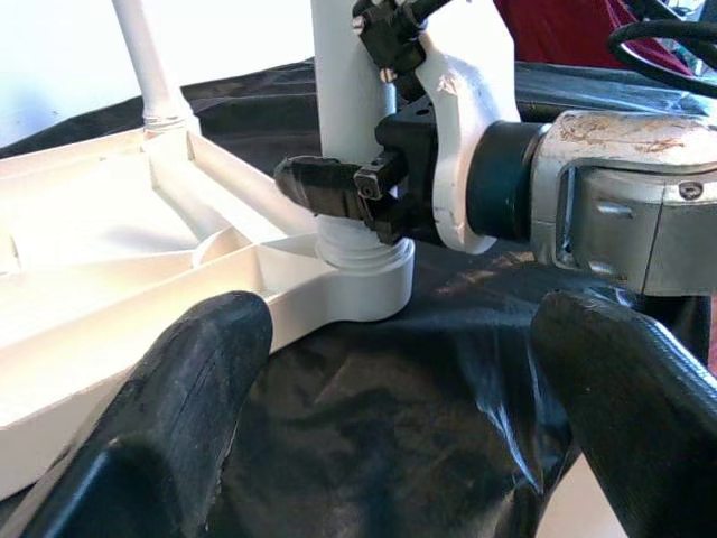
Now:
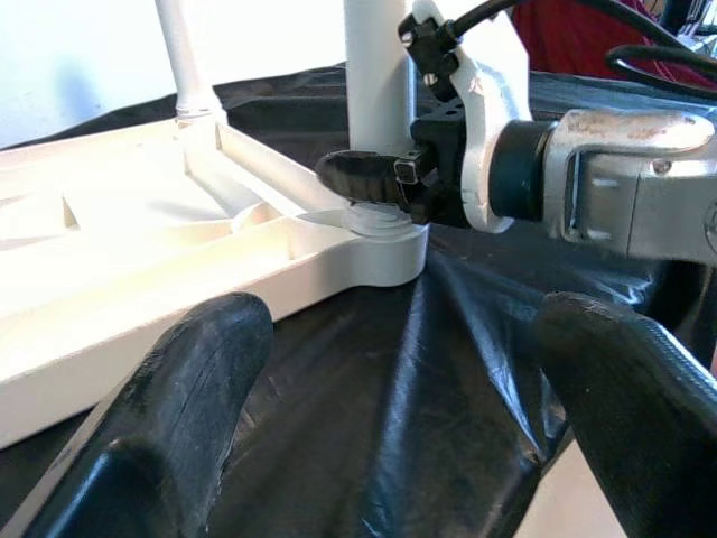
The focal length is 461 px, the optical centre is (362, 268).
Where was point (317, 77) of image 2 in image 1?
[285, 75]
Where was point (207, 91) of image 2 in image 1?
[175, 94]
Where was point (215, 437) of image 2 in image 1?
on the gripper
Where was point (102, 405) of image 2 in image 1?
on the gripper
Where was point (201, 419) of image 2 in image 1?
on the gripper
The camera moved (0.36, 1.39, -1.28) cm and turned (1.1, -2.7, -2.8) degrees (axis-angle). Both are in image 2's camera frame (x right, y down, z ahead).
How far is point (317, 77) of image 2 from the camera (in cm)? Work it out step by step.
In image 1: (285, 75)
Lens distortion: small
Without the rotation = (285, 75) rotated by (-1.1, 2.7, 2.8) degrees = (317, 84)
Shift in y = 84 − 77 = 7 px, too small to triangulate
Depth by eye ≈ 72.0 cm
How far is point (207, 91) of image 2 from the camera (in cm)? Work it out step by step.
In image 1: (175, 94)
Lens distortion: small
Without the rotation = (175, 94) rotated by (-1.1, 2.7, 2.8) degrees = (209, 99)
Shift in y = 99 − 91 = 8 px, too small to triangulate
Depth by eye ≈ 44.7 cm
